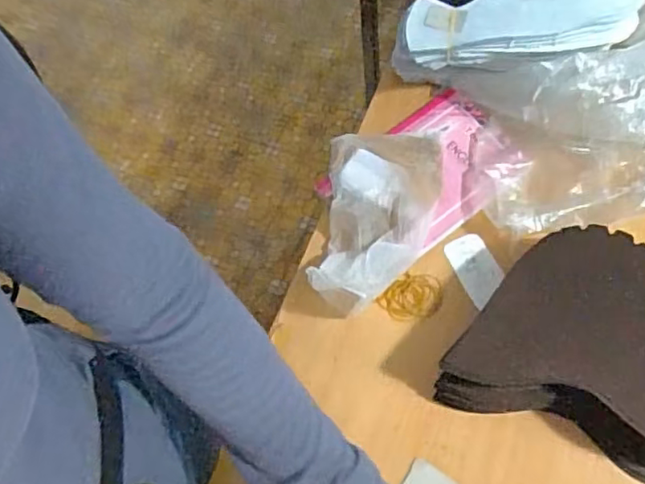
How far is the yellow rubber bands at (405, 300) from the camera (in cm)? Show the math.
Endpoints: (376, 299), (442, 299)
Physical span: about 8.1 cm
Apparent span = 442 - 376 = 66 px
Focal length: about 610 px
Depth = focal length * physical span / apparent span = 610 * 8.1 / 66 = 74.9 cm
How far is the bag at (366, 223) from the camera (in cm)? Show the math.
Endpoints: (391, 134), (356, 310)
Physical span: about 22.6 cm
Apparent span = sqrt((391 - 356)^2 + (310 - 134)^2) = 179 px
Depth = focal length * physical span / apparent span = 610 * 22.6 / 179 = 77.0 cm
